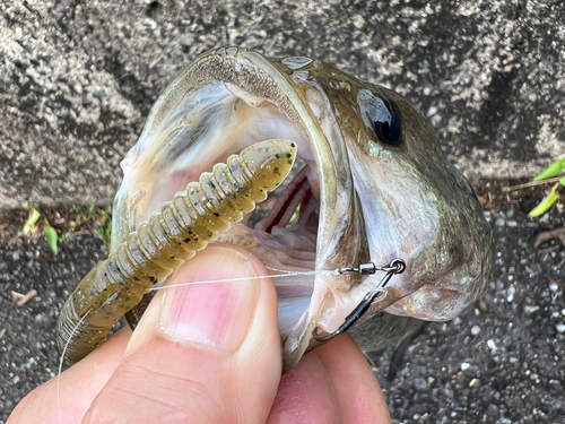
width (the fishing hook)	1.0 cm
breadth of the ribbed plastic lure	1.1 cm
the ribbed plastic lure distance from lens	15.8 cm
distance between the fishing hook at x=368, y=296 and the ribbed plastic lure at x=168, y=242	4.2 cm
